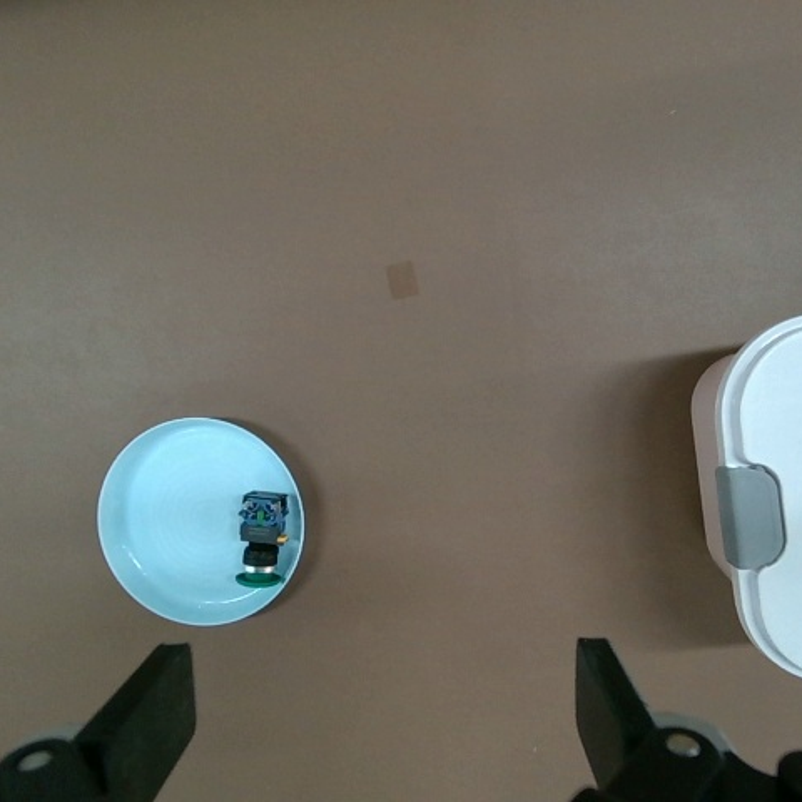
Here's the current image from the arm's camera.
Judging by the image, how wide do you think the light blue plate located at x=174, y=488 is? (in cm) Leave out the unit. 18.4
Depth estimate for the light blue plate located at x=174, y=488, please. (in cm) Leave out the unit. 58.0
